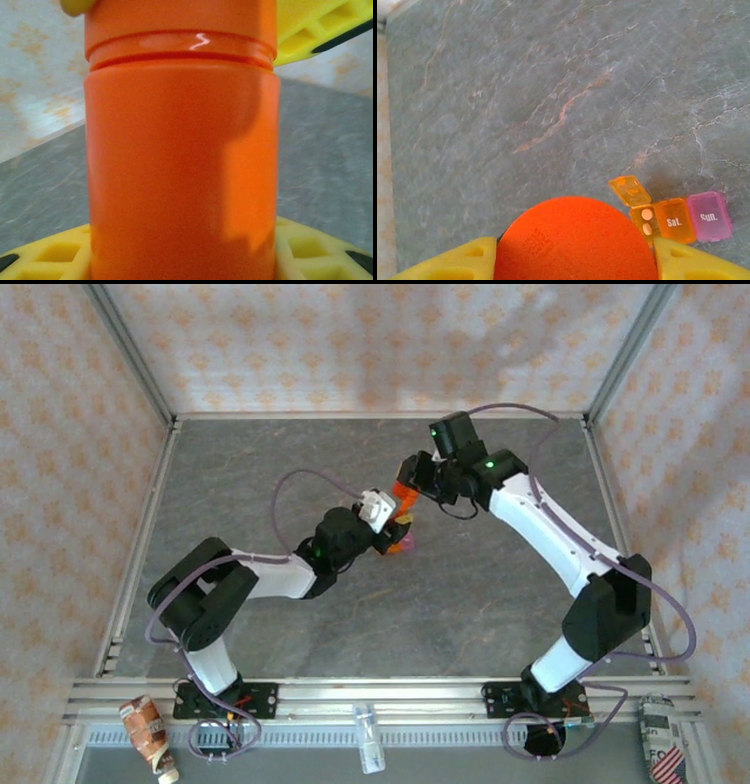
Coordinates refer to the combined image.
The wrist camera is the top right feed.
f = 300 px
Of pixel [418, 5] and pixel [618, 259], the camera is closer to pixel [618, 259].
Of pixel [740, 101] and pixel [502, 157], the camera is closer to pixel [740, 101].
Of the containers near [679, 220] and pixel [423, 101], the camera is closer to the containers near [679, 220].
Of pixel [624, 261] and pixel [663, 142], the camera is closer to pixel [624, 261].
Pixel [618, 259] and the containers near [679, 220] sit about 206mm from each other.
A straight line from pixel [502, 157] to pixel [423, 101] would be 236mm long.
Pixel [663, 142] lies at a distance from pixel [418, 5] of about 543mm.
